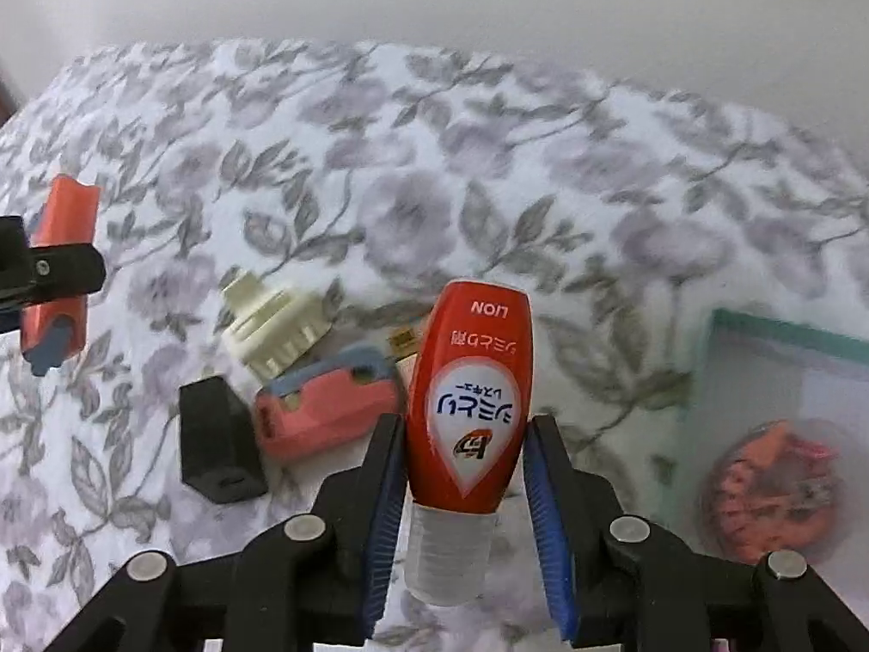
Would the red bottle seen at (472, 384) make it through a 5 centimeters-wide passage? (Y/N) Y
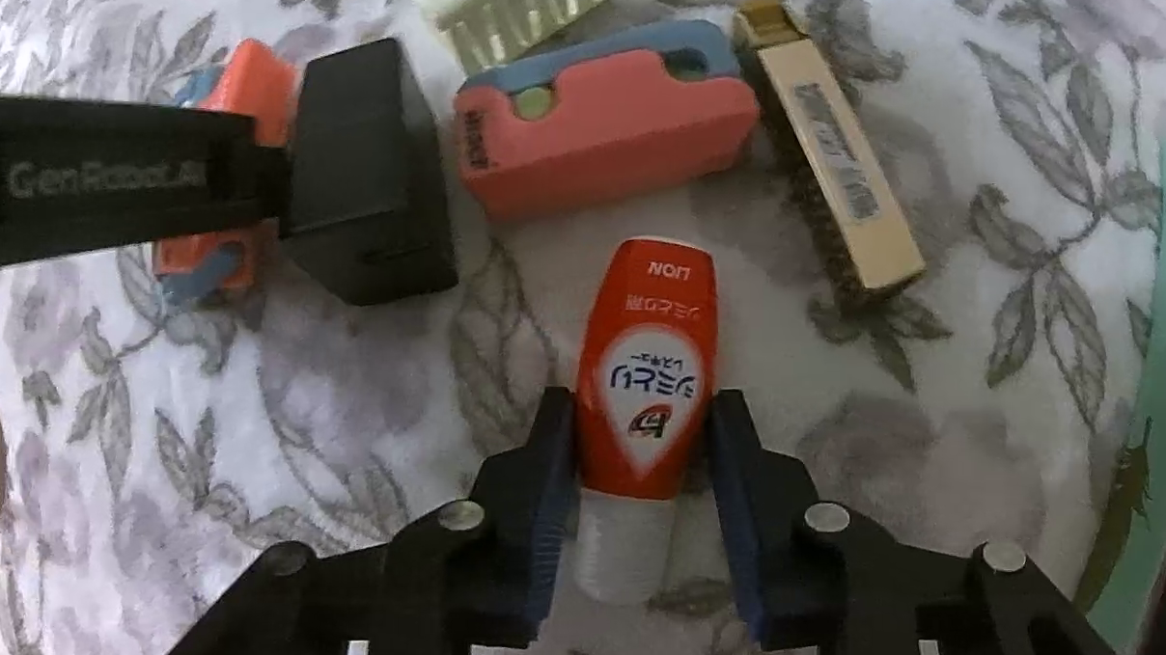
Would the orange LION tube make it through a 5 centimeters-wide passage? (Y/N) Y
